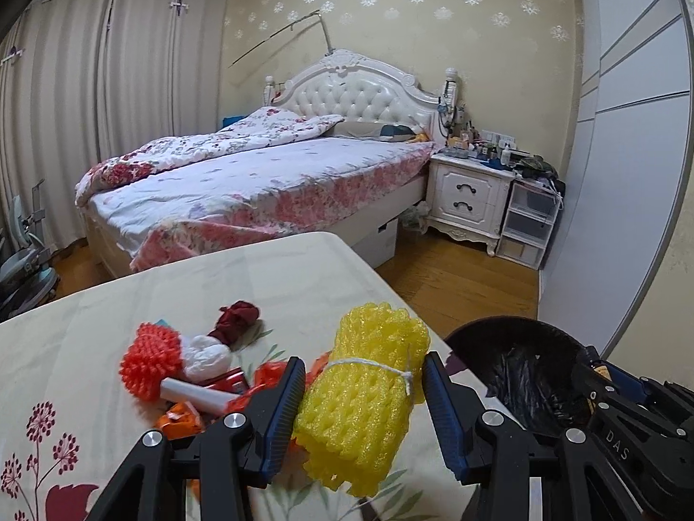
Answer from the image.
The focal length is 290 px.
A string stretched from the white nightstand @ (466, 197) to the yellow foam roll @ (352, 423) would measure 180.8 centimetres.
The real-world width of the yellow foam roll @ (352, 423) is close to 3.7 centimetres.
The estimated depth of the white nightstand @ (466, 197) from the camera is 166.4 centimetres.
